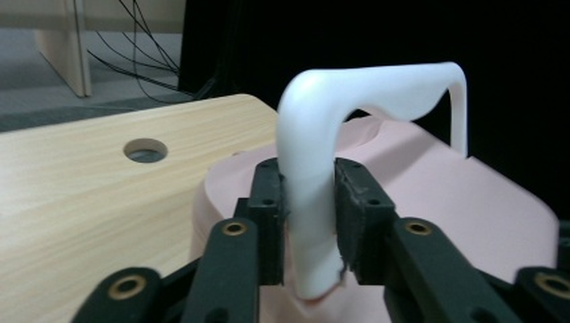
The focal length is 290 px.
For this image, is the camera closer to the surface at (304, 205) or not, when compared with the surface at (28, 18)? (Y/N) -> Y.
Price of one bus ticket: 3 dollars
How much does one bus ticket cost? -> One bus ticket costs 3 dollars.
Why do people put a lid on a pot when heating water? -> A lid keeps the heat in, so the water boils faster.
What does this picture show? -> A dark gripper is holding a curved white handle on a pale pink object, next to a light wooden surface with a round hole in it.
